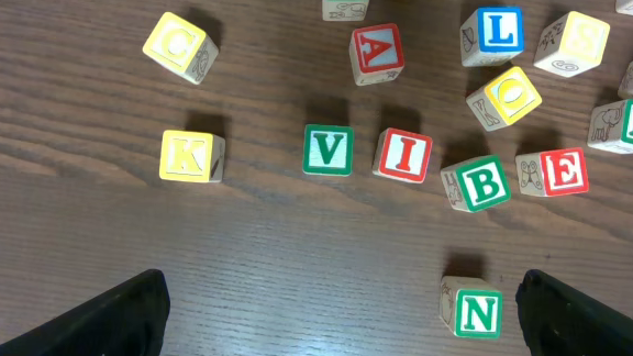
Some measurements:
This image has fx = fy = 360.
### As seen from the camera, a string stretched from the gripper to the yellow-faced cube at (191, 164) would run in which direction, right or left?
left

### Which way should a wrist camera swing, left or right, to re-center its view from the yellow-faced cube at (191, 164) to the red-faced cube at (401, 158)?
right

